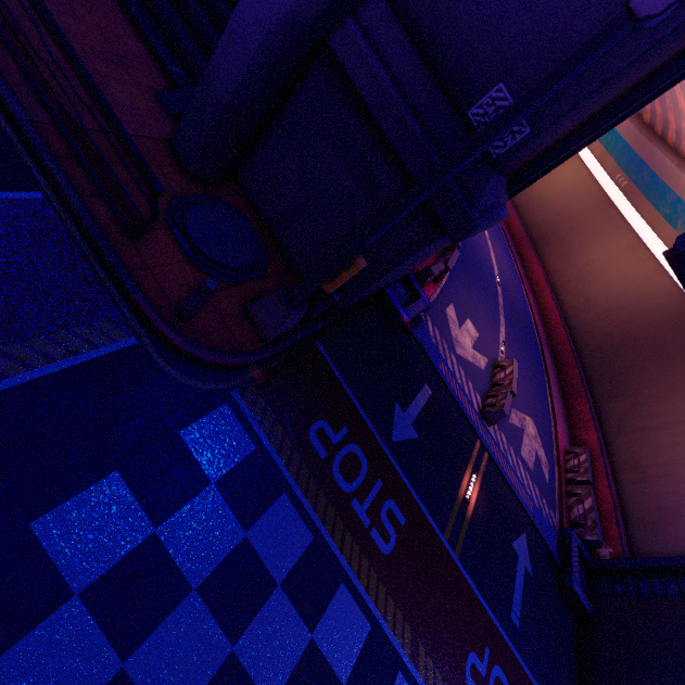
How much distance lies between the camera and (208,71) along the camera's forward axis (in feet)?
20.1

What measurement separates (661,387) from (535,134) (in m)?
19.4

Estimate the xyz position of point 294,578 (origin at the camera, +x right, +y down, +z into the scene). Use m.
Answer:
(-0.75, 3.67, 5.40)

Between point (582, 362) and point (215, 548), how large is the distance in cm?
2520

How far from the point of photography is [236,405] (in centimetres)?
597

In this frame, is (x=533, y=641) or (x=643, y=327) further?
(x=643, y=327)

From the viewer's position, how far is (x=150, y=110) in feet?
24.0

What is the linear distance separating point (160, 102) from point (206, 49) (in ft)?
8.24

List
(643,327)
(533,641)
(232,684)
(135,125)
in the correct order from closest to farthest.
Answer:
(232,684)
(135,125)
(533,641)
(643,327)

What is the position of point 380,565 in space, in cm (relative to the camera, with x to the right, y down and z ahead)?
(72, 426, 663)

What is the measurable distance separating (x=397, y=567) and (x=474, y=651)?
2.74 meters

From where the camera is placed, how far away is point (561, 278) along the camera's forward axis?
93.7 feet

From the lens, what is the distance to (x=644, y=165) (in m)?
26.0

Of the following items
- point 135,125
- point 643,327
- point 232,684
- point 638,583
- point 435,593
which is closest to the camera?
point 232,684

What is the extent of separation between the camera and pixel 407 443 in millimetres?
8826

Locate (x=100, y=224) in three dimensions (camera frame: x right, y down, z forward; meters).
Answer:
(-3.82, -1.86, 5.48)

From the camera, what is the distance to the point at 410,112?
5.82 metres

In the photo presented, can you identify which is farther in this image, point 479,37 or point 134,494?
point 479,37

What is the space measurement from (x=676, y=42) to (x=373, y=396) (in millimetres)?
7980

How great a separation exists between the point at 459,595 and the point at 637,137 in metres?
33.9

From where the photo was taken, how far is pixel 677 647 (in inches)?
362

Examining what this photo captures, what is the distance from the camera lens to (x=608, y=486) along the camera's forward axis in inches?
599

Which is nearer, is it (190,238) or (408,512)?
(190,238)
